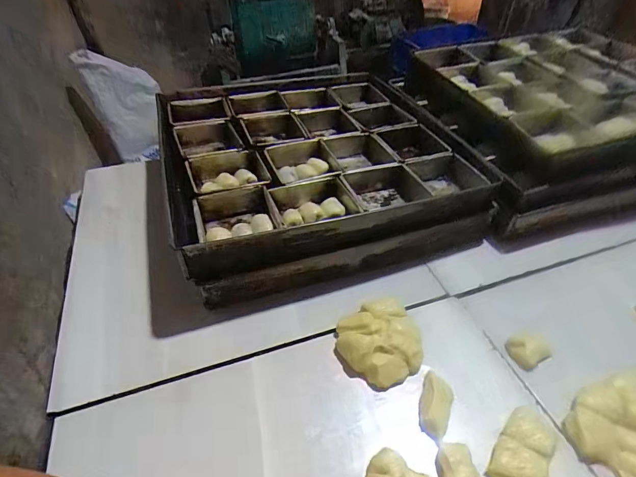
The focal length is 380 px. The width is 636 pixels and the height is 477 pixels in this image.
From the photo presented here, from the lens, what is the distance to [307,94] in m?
0.855

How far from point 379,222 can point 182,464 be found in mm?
350

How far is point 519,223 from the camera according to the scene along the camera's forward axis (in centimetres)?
58.2

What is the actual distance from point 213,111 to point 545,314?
694mm

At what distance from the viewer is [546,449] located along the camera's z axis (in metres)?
0.362

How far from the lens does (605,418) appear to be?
0.388 m

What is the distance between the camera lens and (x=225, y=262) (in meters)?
0.452

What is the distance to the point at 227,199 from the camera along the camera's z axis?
1.739 feet

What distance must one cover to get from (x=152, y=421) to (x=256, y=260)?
20.5 centimetres

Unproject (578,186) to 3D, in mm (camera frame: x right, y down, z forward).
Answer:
(388, -78, 569)

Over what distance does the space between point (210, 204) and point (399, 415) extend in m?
0.362

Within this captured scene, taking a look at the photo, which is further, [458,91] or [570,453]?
[458,91]

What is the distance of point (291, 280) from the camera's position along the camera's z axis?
0.522 metres

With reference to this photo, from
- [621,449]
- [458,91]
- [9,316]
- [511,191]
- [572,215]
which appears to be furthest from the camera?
[9,316]

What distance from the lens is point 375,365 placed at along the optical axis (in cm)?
42.5

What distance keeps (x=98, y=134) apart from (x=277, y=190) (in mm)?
1947

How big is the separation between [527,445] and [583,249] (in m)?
0.359

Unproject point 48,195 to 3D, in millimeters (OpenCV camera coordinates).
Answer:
(-972, -155, 1375)

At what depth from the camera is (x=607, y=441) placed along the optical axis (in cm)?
37.6

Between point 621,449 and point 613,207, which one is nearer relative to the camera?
point 621,449

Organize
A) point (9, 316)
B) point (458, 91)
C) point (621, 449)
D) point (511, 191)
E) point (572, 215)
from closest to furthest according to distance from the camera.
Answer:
point (621, 449) → point (511, 191) → point (572, 215) → point (458, 91) → point (9, 316)

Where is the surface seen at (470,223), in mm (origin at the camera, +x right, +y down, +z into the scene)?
(226, -22, 568)

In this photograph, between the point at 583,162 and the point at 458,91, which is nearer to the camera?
the point at 583,162
